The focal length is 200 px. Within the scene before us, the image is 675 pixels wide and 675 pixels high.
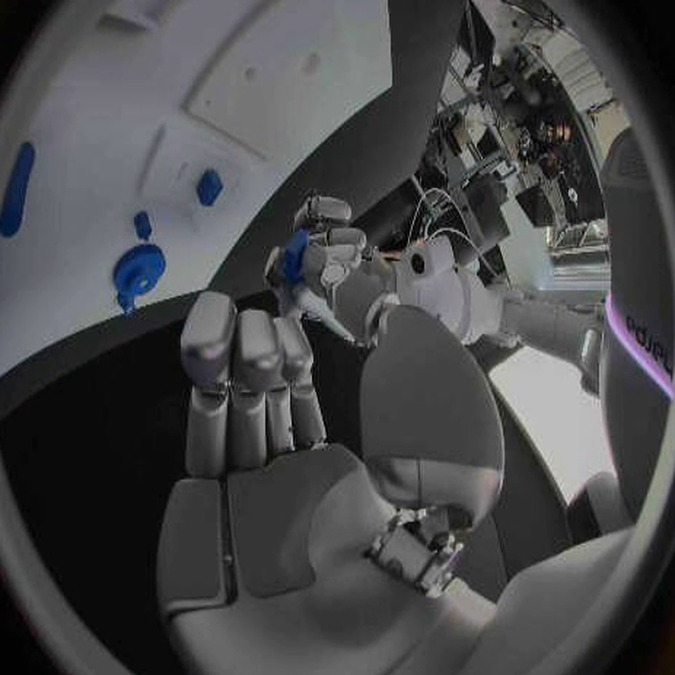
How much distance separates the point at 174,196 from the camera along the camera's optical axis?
4.62 inches

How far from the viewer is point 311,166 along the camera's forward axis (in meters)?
0.236

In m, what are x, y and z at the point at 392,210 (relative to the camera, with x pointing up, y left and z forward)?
(0.706, -0.393, 1.232)

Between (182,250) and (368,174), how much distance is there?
0.374m

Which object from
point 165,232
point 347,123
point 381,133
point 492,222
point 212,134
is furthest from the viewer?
point 492,222

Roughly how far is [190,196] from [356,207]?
47.6 cm

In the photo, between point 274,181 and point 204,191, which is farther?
point 274,181

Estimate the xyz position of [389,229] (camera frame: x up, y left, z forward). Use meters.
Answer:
(0.632, -0.390, 1.330)

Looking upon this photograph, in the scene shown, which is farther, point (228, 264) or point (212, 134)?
point (228, 264)

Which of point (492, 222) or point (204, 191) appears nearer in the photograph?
point (204, 191)

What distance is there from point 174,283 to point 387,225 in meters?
1.367

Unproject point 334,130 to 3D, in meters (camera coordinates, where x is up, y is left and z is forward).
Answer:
(0.206, 0.001, 0.191)

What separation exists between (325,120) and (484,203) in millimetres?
1343

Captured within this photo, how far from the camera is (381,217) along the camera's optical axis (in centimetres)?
127.5

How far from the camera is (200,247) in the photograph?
209 millimetres

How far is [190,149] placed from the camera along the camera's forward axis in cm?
9.5

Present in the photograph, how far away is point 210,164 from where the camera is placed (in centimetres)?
12.1

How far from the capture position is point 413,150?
365 millimetres

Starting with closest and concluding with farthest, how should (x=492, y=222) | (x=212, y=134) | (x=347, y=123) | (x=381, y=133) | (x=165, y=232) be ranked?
(x=212, y=134), (x=165, y=232), (x=347, y=123), (x=381, y=133), (x=492, y=222)

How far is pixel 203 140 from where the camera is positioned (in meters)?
0.098

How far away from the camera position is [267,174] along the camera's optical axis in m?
0.189

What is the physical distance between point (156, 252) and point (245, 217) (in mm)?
129

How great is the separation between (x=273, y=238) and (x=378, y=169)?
263 millimetres
